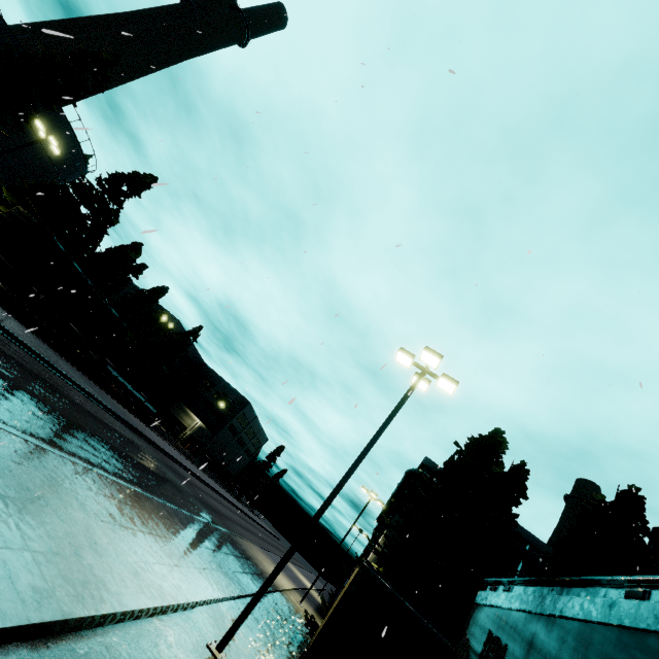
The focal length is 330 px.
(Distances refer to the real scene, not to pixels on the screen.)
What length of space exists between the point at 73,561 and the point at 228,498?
166ft

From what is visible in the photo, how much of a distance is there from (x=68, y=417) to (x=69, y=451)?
4.23 m

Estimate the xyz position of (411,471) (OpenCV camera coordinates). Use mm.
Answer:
(7830, 13542, 31516)

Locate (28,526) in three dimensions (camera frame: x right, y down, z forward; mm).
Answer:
(-5034, 3296, 5508)

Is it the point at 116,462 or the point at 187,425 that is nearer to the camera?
the point at 116,462

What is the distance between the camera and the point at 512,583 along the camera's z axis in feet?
7.84

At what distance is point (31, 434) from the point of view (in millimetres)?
9562

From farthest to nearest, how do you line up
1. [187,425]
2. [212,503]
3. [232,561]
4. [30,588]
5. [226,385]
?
[226,385], [187,425], [212,503], [232,561], [30,588]

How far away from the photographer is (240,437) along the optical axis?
257 ft

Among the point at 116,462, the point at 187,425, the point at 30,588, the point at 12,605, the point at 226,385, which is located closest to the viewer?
the point at 12,605

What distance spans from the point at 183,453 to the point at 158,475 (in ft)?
97.8

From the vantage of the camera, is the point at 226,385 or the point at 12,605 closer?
the point at 12,605

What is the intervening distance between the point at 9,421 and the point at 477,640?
1188 centimetres

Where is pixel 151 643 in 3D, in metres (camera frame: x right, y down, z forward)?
(-3.29, 5.80, 6.10)

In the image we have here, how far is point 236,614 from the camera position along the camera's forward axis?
1130cm

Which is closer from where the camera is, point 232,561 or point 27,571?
point 27,571

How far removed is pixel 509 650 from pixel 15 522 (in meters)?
7.12

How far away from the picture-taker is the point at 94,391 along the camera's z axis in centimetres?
2467

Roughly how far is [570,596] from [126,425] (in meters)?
30.5

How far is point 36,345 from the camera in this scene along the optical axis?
2019 cm

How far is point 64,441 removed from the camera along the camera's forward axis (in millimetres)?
11406

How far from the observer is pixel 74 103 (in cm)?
2742

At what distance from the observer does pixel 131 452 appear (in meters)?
19.5
